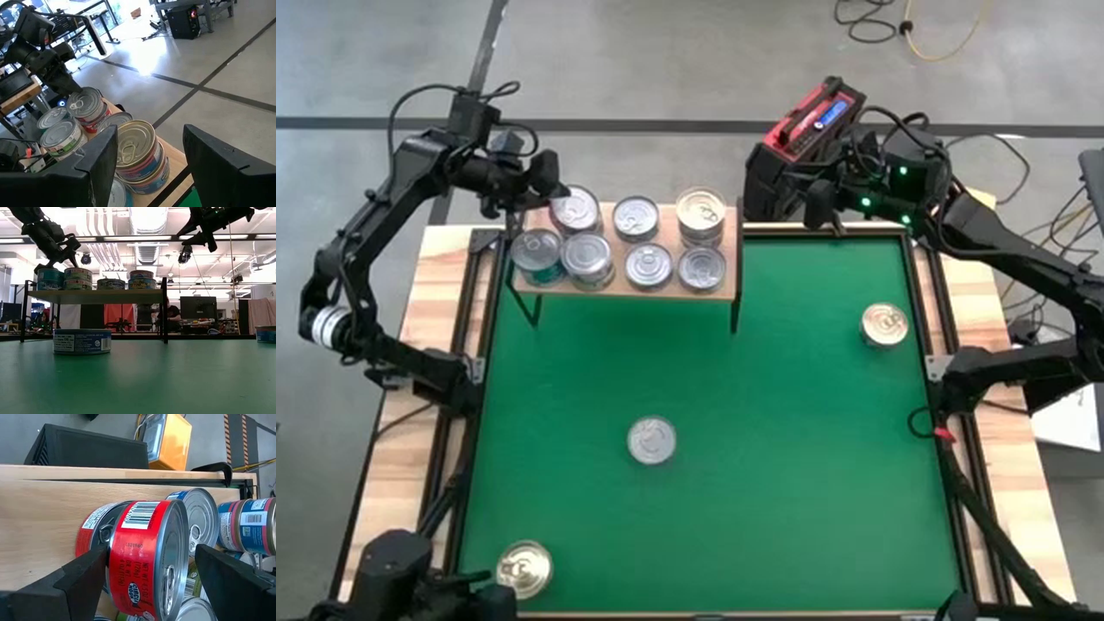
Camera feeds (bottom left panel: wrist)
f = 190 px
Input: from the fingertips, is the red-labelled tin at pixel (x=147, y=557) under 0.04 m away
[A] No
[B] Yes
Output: B
